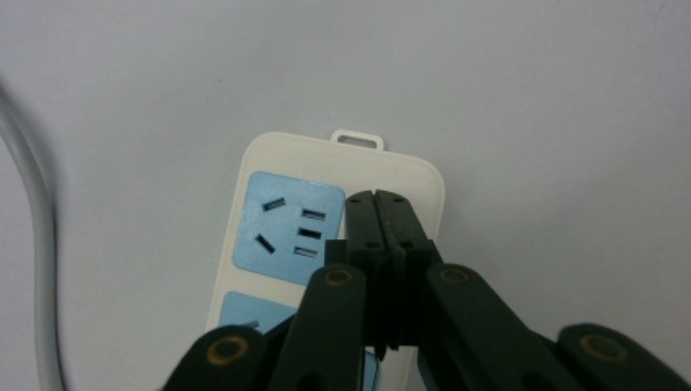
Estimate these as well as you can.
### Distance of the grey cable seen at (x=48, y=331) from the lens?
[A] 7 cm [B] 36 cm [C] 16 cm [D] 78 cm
[C]

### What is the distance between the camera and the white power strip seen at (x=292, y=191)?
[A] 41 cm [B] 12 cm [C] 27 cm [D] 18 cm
[B]

